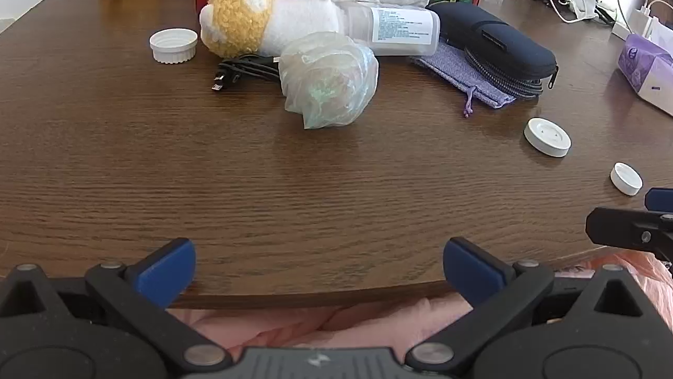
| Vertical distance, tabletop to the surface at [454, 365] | 8.6 cm. |
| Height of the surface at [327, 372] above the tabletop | 8.5 cm. |
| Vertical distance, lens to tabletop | 14.6 cm. |
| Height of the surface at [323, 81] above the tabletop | 4.1 cm. |
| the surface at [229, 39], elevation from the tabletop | 3.0 cm. |
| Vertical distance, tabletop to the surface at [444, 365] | 8.5 cm. |
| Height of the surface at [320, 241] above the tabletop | 0.0 cm. |
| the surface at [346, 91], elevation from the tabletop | 3.6 cm. |
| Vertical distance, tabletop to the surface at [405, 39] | 3.2 cm. |
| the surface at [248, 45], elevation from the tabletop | 2.4 cm. |
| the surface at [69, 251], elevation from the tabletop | 0.0 cm. |
